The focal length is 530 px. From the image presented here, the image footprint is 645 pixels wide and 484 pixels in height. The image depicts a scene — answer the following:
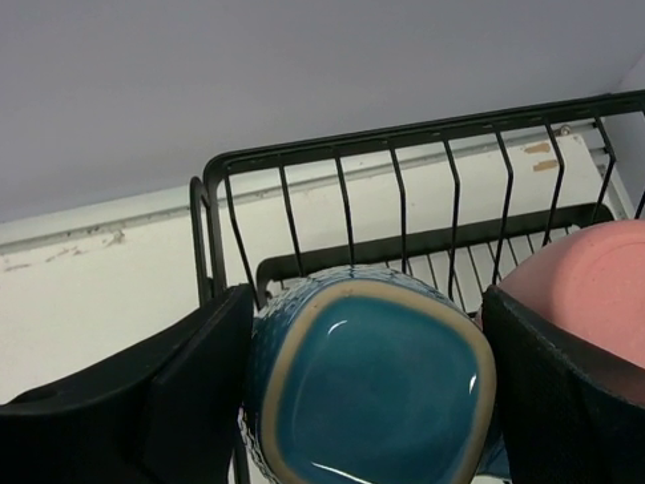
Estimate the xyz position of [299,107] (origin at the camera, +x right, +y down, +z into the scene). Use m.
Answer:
(-0.018, -0.108, 0.418)

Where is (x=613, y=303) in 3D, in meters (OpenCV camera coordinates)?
(0.080, 0.017, 0.137)

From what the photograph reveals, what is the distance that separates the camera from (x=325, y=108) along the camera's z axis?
42.8 centimetres

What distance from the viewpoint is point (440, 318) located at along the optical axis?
0.11 meters

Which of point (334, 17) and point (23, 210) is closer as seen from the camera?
point (334, 17)

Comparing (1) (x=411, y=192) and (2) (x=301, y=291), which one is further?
(1) (x=411, y=192)

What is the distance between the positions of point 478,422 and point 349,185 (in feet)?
1.25

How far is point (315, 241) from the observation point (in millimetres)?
463

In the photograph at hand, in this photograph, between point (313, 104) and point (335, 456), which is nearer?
point (335, 456)

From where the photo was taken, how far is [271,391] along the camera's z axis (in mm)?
109

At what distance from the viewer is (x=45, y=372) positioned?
44.1cm

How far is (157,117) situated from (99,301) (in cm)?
16.8

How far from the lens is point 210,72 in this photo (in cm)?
36.0

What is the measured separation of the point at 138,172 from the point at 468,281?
0.967ft

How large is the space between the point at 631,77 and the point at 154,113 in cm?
43.2

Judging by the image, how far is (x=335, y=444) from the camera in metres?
0.11

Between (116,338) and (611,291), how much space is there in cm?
40.2

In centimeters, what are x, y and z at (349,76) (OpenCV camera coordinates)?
(2.1, -12.7, 39.5)

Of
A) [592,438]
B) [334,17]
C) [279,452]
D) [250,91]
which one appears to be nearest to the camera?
[592,438]

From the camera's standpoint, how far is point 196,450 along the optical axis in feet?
0.33

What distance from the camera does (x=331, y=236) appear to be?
463 millimetres

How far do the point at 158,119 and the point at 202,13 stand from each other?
10.7 cm

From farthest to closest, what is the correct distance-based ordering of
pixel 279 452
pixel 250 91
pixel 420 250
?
pixel 420 250
pixel 250 91
pixel 279 452
